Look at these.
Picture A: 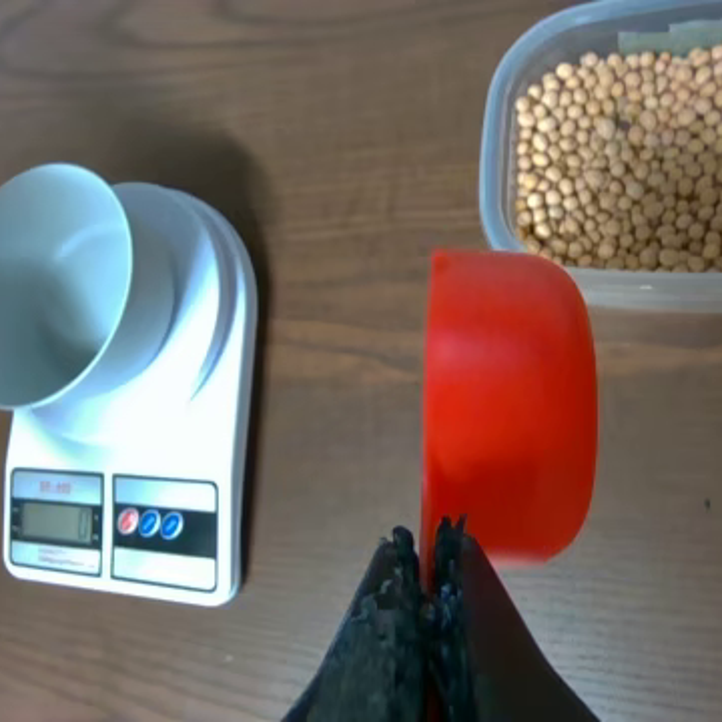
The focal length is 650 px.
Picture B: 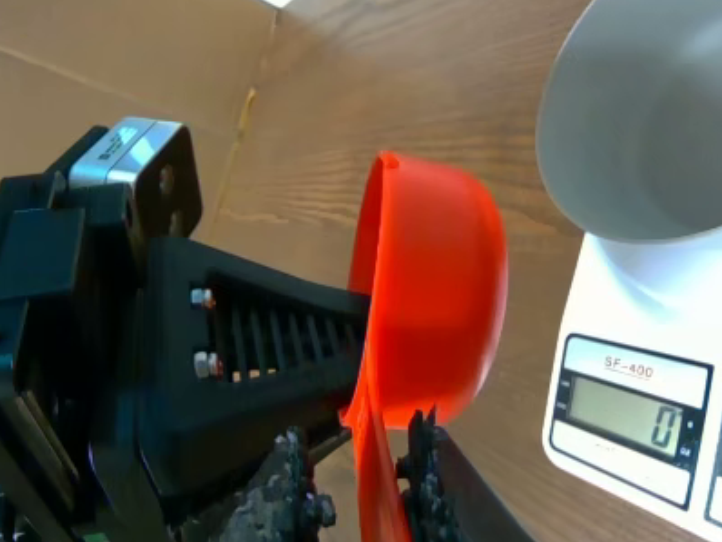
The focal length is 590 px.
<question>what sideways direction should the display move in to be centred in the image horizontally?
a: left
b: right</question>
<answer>a</answer>
